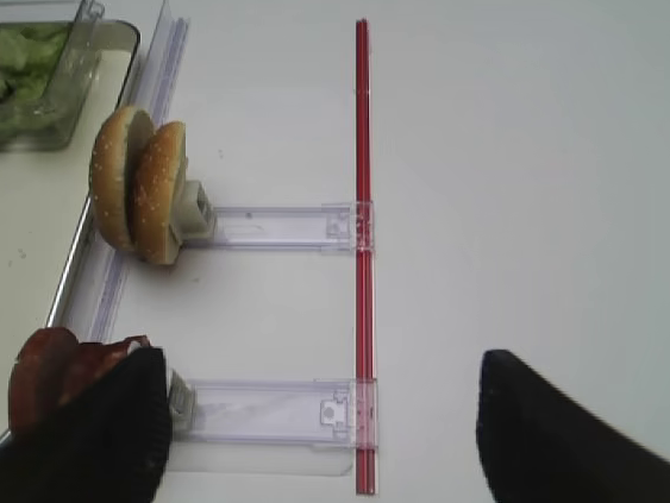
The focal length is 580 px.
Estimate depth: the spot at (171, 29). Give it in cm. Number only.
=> 51.8
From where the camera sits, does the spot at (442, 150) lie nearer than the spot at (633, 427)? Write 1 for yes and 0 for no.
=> 0
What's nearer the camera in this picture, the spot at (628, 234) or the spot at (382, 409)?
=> spot at (382, 409)
